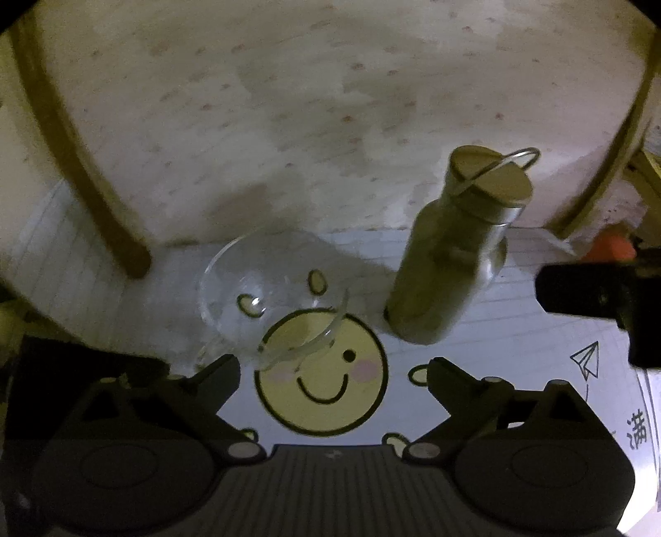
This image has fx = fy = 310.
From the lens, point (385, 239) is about 12.1 inches away.
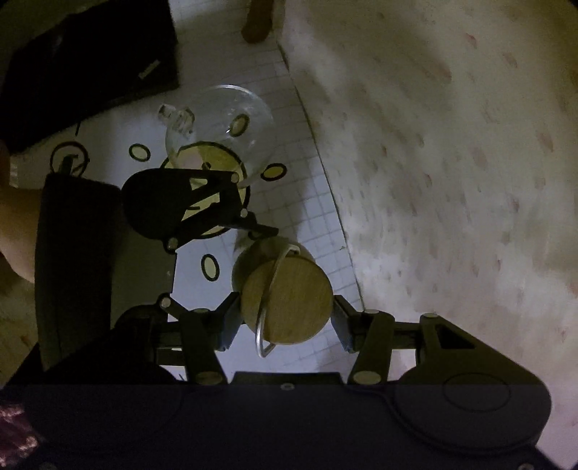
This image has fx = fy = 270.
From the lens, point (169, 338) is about 3.4 inches away.
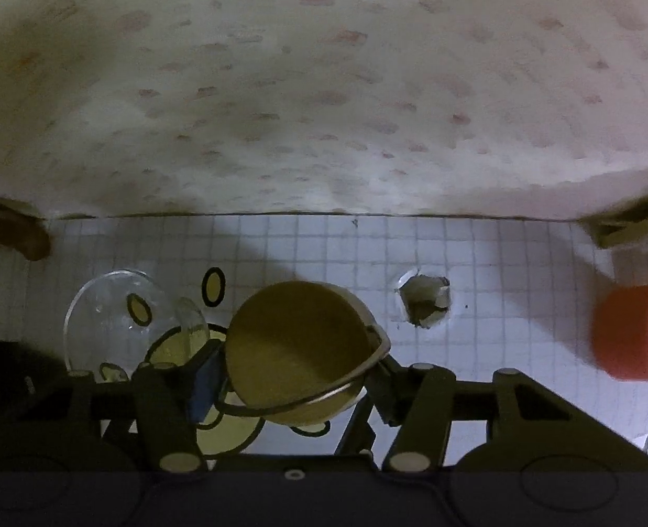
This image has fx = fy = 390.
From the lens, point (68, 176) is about 8.9 inches away.
